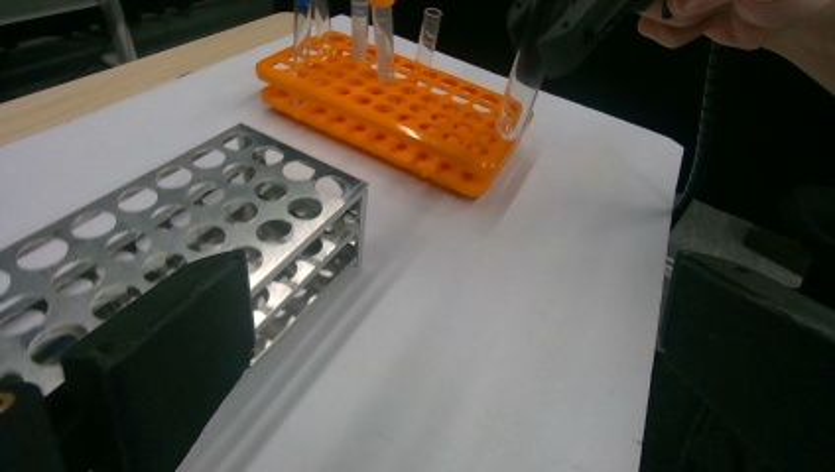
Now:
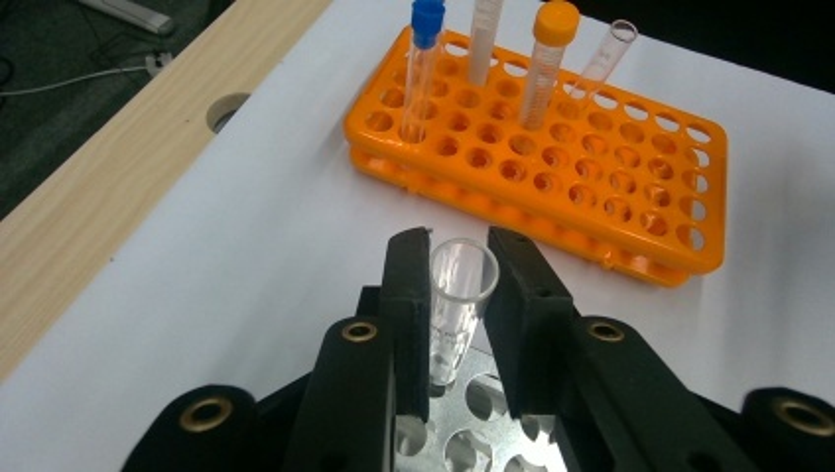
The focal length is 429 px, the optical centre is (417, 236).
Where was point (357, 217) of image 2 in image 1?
hidden
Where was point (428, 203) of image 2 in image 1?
[313, 132]
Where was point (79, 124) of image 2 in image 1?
hidden
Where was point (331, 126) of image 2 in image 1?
[259, 88]
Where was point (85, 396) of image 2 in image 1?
[8, 183]
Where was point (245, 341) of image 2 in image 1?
[140, 177]
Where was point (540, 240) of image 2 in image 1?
[381, 157]
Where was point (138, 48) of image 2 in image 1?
hidden
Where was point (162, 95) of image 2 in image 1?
[150, 65]
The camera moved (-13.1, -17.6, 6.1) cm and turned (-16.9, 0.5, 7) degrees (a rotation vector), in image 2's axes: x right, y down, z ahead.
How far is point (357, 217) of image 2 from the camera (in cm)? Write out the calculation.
Same point in image 1: hidden, so can't triangulate
Depth ~ 29.3 cm
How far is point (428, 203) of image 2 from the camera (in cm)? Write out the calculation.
Same point in image 1: (313, 132)
Lens distortion: small
Without the rotation = (313, 132) rotated by (16.9, -0.5, -7) degrees = (274, -1)
Disparity in y = -1 - 203 = -204 px
Pixels from centre = -1 - 236 = -237 px
Depth = (focal length * move down - pixels from centre * move ahead) / disparity = (429 * (-17.6) - (-237) * 6.1) / (-204) = (-7550.4 - (-1445.7)) / (-204) = -6104.7 / (-204) = 29.9 cm
